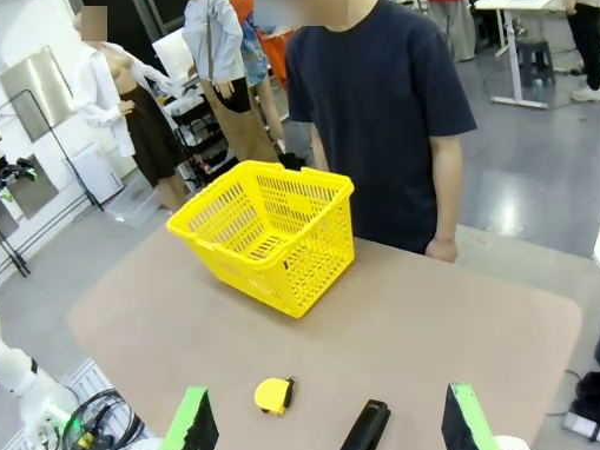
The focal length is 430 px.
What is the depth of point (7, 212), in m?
3.434
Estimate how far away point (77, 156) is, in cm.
366.9
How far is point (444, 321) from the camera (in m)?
0.726
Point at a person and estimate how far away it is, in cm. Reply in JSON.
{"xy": [383, 98], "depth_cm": 75.7}
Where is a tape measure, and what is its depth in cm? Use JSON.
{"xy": [271, 395], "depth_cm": 70.4}
